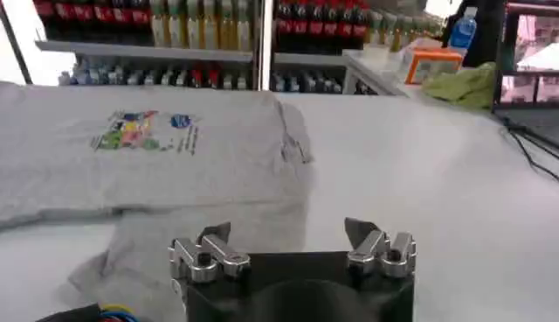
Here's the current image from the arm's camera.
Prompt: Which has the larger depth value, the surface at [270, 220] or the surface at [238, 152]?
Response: the surface at [238, 152]

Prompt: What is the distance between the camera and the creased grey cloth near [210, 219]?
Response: 12.0 inches

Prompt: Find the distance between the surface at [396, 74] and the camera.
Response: 36.5 inches

